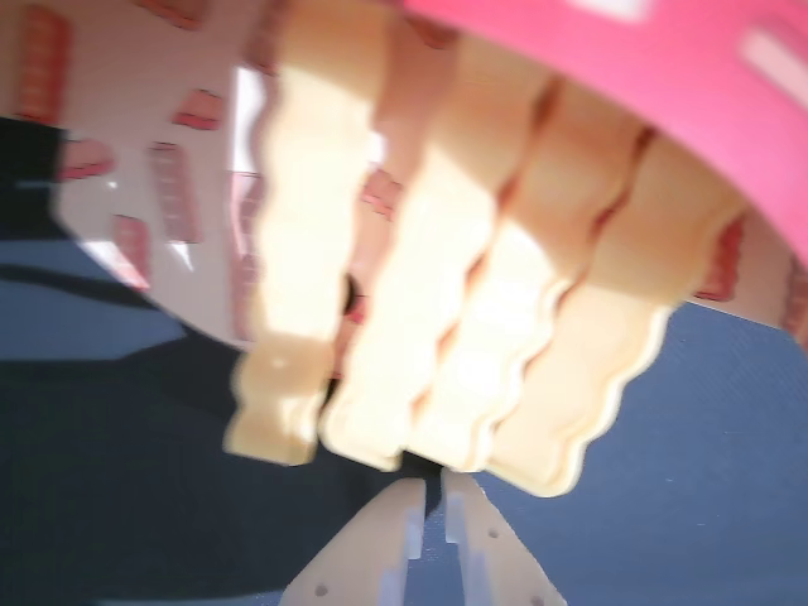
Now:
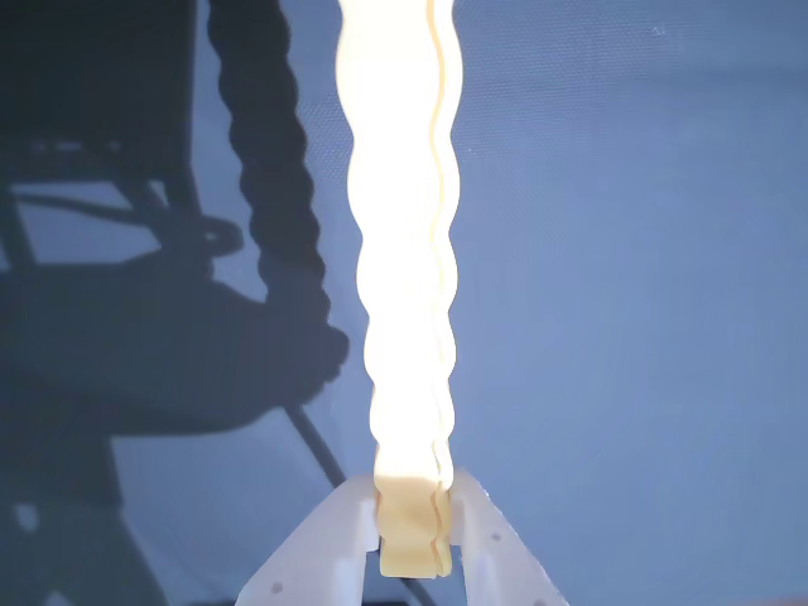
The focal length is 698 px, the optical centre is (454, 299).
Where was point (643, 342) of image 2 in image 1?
out of view
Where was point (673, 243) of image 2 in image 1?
out of view
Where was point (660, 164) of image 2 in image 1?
out of view
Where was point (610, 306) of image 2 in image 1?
out of view
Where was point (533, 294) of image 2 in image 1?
out of view
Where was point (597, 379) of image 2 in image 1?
out of view
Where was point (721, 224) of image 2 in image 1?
out of view
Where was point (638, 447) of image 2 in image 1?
out of view
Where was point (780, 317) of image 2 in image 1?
out of view
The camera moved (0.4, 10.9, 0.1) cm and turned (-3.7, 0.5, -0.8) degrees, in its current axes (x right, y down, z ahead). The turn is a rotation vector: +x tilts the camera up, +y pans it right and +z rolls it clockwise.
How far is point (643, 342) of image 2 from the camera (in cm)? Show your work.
Match in image 1: out of view, so can't triangulate
Estimated depth ≈ 17.4 cm
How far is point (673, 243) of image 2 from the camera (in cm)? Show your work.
Match in image 1: out of view, so can't triangulate
Estimated depth ≈ 16.5 cm
